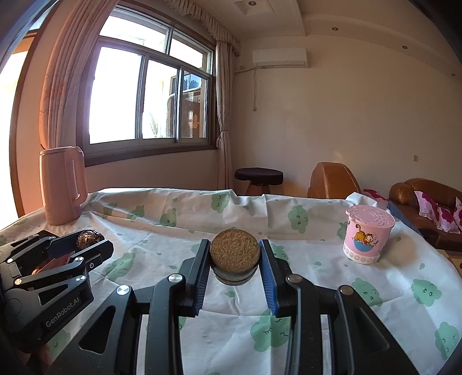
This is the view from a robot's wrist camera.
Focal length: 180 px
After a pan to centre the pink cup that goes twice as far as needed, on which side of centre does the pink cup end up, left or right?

left

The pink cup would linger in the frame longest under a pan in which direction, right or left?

right

